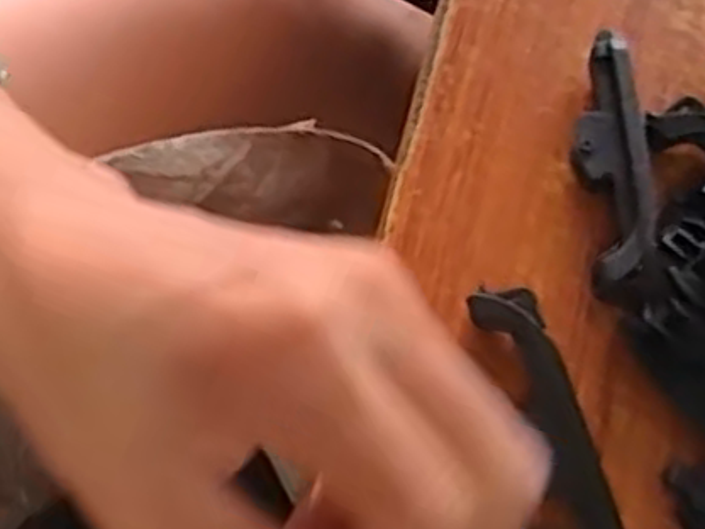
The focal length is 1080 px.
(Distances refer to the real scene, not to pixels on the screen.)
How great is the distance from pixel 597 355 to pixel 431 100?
83mm

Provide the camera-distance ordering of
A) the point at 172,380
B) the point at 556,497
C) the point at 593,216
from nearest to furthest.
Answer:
the point at 172,380 < the point at 556,497 < the point at 593,216

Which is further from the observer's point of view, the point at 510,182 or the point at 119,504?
the point at 510,182

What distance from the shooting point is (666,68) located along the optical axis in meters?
0.32

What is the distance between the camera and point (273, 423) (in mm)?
173

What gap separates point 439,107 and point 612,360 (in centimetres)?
8.3

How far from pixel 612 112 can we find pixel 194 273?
15.2 cm

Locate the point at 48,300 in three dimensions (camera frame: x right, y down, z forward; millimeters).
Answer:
(-55, 7, 190)

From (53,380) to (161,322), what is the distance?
2.6cm

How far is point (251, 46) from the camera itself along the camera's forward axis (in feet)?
1.44

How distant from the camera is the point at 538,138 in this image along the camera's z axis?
0.985ft

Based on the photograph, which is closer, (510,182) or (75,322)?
(75,322)

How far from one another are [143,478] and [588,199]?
155 mm

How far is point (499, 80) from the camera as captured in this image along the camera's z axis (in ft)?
1.01

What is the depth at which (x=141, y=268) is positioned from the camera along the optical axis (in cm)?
18.4

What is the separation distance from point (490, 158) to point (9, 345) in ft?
0.49

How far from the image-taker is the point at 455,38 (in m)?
0.31

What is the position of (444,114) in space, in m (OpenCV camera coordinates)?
(0.025, -0.042, 0.301)

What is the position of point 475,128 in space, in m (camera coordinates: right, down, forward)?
(0.033, -0.038, 0.300)

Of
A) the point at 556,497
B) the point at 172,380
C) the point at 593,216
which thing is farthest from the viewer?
the point at 593,216

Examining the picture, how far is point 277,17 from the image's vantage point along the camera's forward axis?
0.45 m

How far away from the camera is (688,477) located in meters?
0.26

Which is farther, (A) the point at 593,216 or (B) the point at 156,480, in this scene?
(A) the point at 593,216
